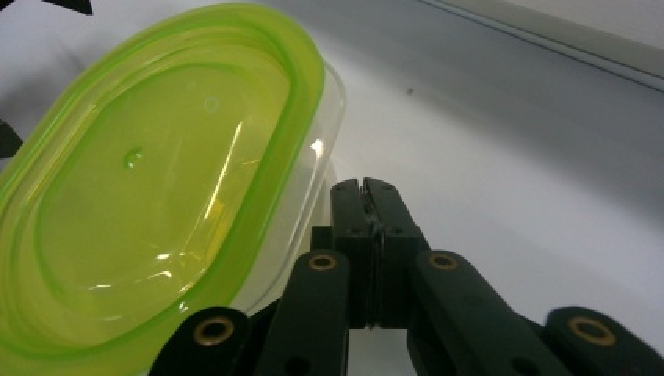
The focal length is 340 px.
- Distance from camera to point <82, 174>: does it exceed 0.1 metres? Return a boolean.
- True
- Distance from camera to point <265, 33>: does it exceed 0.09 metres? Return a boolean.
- True
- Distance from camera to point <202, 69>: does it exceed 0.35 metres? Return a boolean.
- False
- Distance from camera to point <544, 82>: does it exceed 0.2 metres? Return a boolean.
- False
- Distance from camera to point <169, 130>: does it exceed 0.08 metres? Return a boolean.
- True
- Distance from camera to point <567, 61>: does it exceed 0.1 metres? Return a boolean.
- True
